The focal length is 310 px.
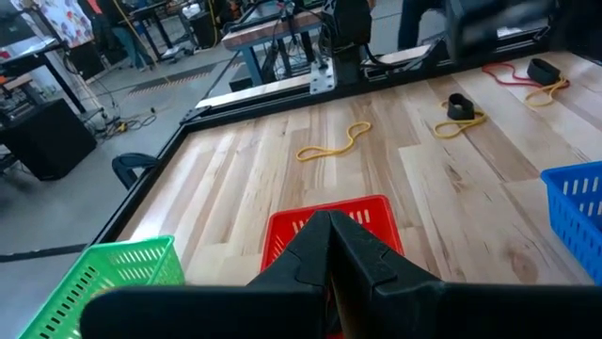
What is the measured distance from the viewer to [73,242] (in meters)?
2.018

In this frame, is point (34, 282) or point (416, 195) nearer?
point (416, 195)

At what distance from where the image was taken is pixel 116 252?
330 millimetres

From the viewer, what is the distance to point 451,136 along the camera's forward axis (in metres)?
0.412

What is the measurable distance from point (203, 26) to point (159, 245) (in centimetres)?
617.0

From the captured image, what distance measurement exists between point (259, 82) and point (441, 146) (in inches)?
56.29

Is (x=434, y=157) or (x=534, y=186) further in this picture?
(x=434, y=157)

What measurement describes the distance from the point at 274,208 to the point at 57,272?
6.860 feet

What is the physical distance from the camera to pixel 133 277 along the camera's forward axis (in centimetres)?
34.2

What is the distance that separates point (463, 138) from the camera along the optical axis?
0.401 meters

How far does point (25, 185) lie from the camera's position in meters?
3.010

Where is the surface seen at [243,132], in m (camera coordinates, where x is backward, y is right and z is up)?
(-0.598, -0.117, 0.078)

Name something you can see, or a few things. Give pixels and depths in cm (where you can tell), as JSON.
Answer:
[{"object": "yellow band", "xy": [336, 152]}, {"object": "blue basket", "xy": [574, 212], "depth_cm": 21.8}, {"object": "wooden table", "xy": [235, 179], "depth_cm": 47.2}, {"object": "green basket", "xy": [103, 273], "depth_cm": 33.8}, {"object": "red basket", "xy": [372, 214], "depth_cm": 28.6}]

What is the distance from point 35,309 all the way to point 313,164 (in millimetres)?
2004

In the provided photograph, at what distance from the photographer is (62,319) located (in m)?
0.290

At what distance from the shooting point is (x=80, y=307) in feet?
1.009

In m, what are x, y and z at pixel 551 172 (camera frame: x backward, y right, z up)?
(-0.245, 0.203, 0.000)

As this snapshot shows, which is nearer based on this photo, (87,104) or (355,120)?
(355,120)
